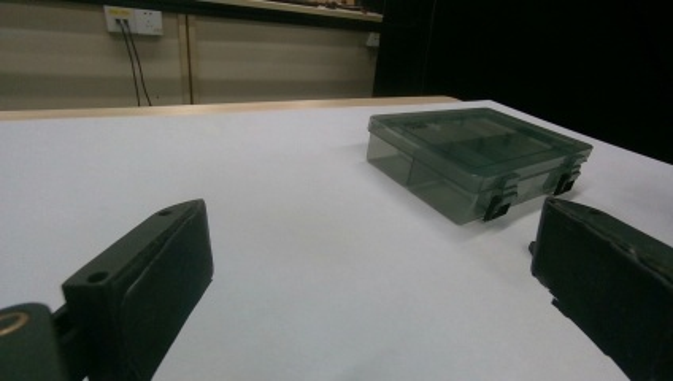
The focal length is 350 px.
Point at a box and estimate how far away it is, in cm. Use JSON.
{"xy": [476, 159], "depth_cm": 28.3}
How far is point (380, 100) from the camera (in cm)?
65.7
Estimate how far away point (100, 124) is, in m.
0.341
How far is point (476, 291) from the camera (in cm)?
21.4
